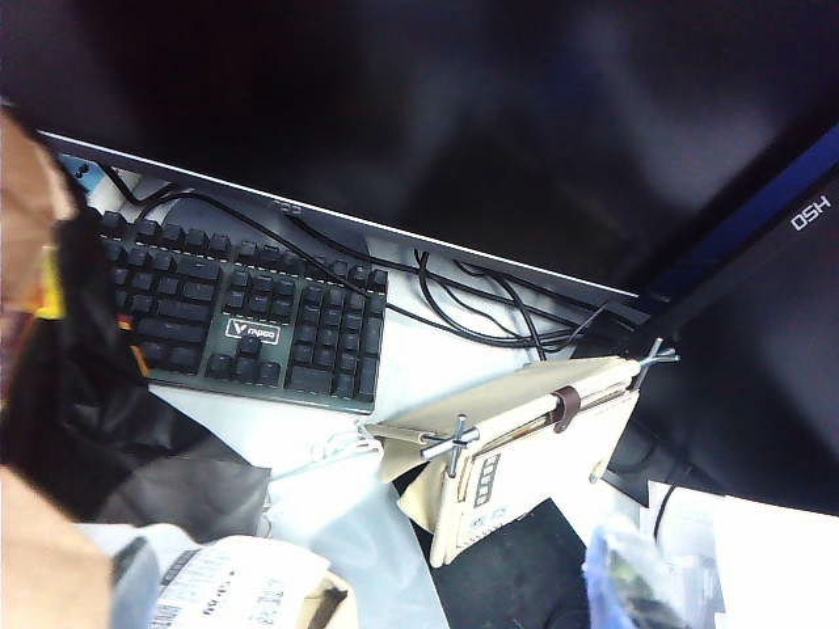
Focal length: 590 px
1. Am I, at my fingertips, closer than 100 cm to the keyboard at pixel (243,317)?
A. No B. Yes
B.
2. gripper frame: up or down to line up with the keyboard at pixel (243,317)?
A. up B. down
B.
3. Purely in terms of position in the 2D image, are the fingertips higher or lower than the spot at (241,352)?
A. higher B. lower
B.
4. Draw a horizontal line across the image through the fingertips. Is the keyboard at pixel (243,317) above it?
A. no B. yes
B.
